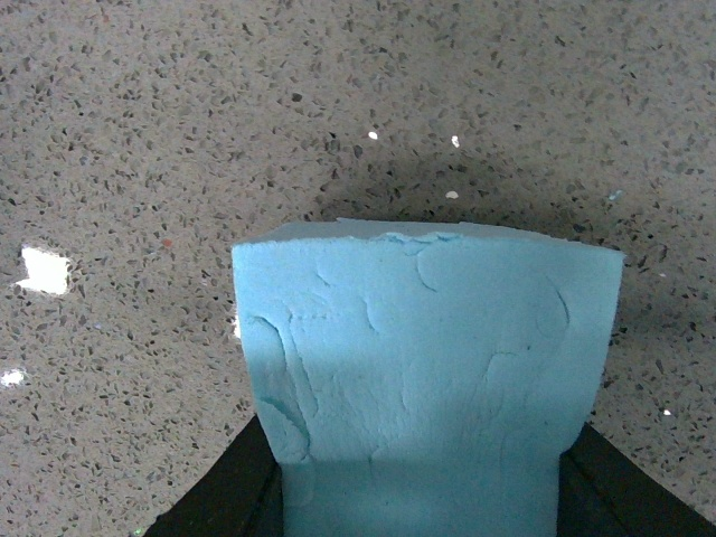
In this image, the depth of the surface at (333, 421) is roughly 0.067 m.
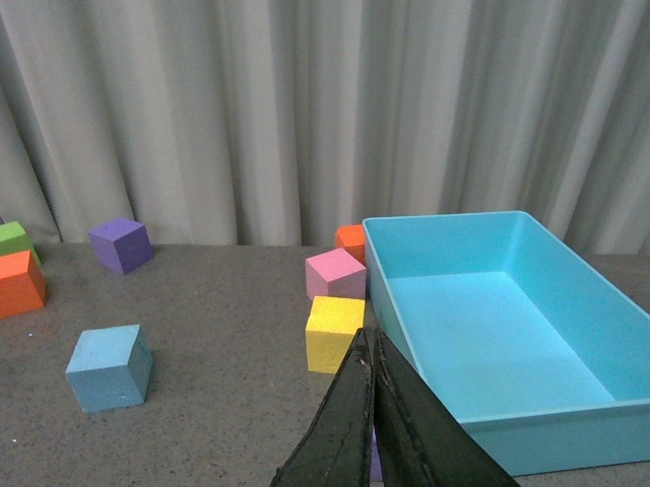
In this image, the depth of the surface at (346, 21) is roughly 0.548 m.
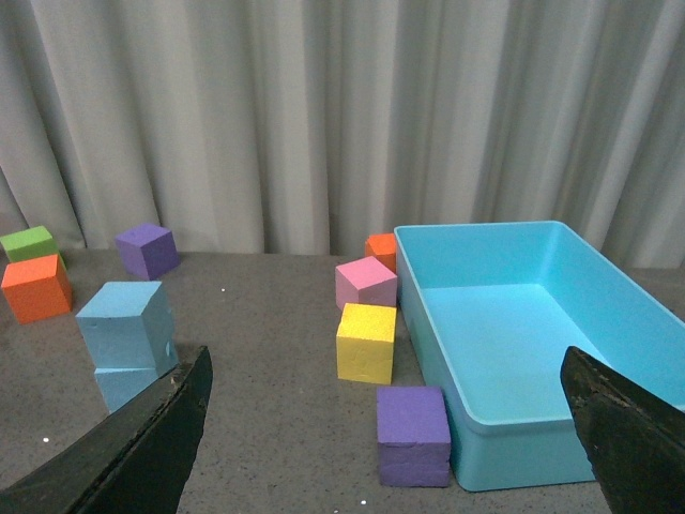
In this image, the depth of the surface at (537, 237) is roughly 0.611 m.
